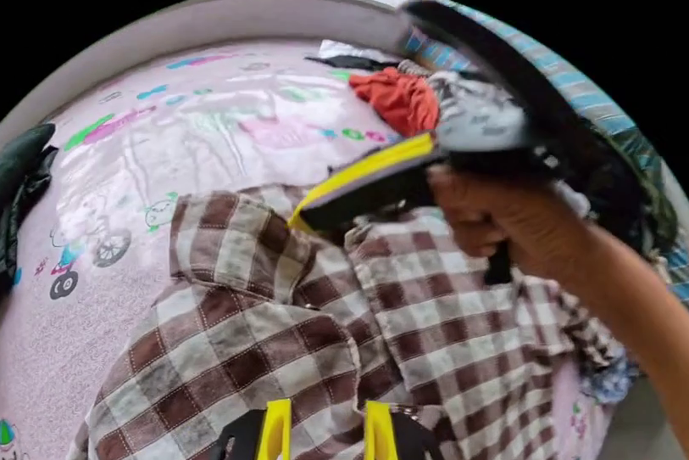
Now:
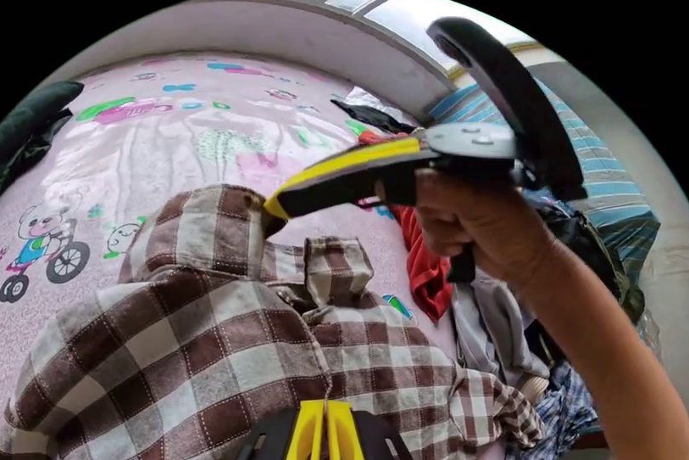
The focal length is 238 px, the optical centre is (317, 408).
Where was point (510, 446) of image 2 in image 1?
[583, 366]
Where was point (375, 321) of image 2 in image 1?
[420, 230]
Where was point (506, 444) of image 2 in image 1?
[579, 363]
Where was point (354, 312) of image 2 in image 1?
[396, 225]
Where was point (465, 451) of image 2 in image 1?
[540, 363]
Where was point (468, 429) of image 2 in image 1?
[538, 336]
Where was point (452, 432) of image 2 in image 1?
[523, 339]
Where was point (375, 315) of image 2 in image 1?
[417, 225]
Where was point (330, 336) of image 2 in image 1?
[378, 248]
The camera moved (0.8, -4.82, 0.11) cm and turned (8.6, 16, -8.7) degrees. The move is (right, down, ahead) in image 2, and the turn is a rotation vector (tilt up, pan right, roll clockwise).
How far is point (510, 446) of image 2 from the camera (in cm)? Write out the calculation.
In image 1: (583, 366)
Lens distortion: too large to triangulate
Estimated depth ≈ 50.6 cm
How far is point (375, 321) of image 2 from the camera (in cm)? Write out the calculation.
In image 1: (420, 230)
Lens distortion: too large to triangulate
Estimated depth ≈ 26.4 cm
